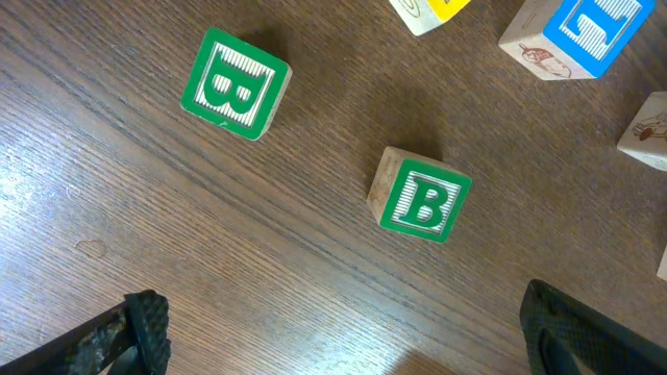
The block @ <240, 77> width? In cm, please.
It's about 3.1 cm across.
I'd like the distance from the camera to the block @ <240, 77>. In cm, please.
Around 11.8 cm.
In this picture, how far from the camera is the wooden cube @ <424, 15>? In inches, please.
The camera is 5.0 in from the wooden cube @ <424, 15>.
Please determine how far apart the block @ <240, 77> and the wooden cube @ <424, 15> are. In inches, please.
It's about 2.8 in.
